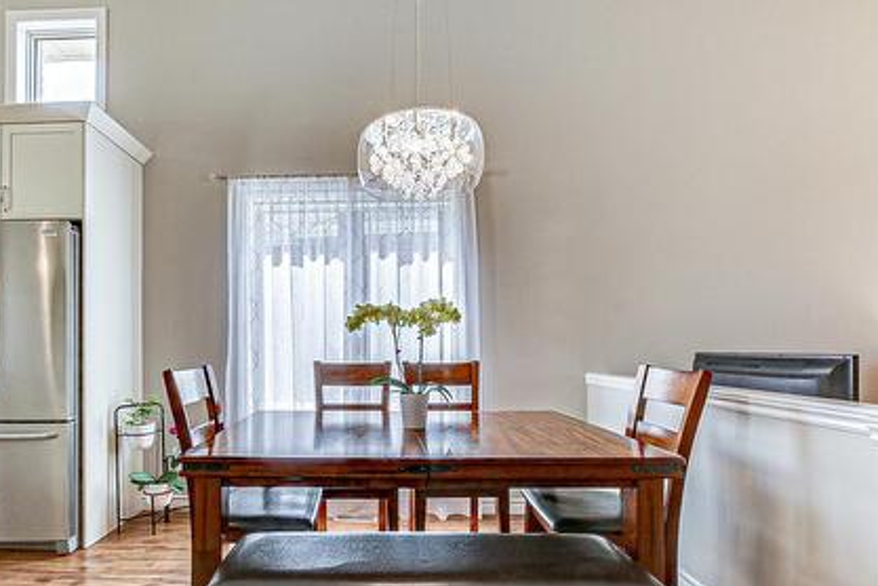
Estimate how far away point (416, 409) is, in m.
2.062
